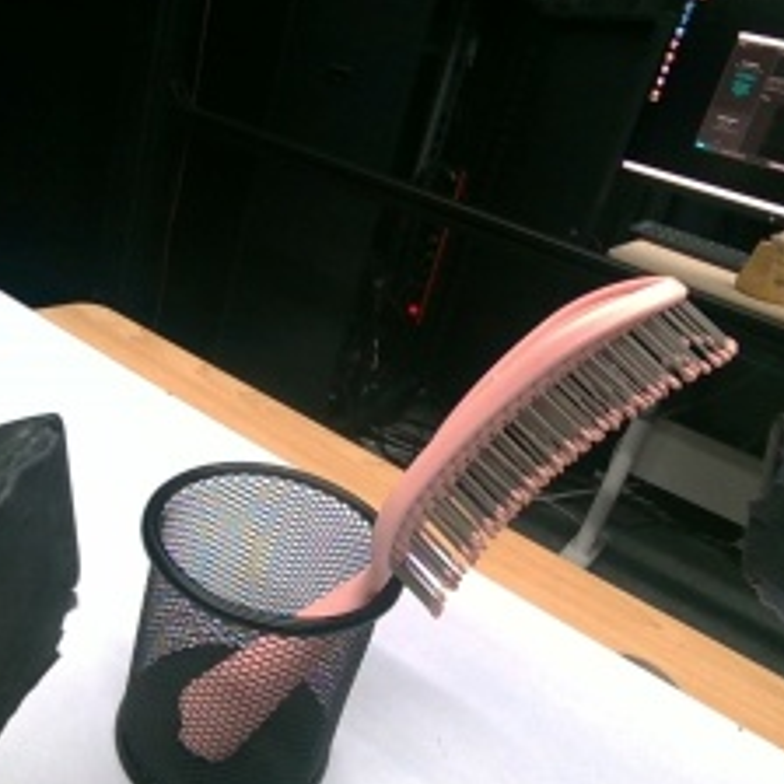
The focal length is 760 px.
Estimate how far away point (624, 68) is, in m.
1.467
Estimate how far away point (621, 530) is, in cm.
193.2
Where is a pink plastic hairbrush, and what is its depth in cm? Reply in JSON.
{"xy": [624, 344], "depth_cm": 19.2}
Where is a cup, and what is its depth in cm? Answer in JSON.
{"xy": [243, 666], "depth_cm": 23.2}
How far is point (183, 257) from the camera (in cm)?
153.5
